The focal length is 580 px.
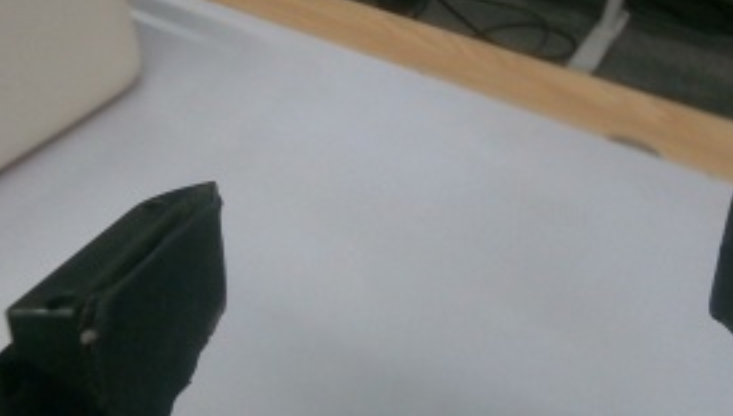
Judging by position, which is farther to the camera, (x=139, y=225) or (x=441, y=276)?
(x=441, y=276)

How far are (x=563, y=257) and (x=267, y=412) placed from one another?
0.166 meters

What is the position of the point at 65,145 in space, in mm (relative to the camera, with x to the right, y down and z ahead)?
(-180, -38, 359)

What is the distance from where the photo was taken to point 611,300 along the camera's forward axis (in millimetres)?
284

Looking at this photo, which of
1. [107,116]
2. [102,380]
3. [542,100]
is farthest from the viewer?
[542,100]

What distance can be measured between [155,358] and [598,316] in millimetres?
248

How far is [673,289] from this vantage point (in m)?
0.287

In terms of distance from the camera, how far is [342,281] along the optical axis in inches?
11.50

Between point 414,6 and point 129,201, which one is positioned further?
point 414,6

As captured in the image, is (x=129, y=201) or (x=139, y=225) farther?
(x=129, y=201)

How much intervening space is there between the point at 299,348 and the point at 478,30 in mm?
1569

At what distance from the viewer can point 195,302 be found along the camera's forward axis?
84 millimetres

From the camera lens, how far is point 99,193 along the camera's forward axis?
33.2 cm

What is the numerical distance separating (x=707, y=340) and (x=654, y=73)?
4.857 feet

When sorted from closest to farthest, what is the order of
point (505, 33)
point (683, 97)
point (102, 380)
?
point (102, 380)
point (683, 97)
point (505, 33)

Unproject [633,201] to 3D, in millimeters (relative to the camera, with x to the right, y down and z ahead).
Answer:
(157, -4, 330)

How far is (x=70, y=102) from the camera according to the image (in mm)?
352

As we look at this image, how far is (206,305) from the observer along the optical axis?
87 mm

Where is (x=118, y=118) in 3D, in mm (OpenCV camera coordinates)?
(-156, -57, 377)

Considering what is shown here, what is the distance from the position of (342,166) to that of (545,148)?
0.129 metres

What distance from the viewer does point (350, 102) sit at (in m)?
0.392

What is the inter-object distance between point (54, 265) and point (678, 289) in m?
0.314

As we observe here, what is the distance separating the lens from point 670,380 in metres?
0.254
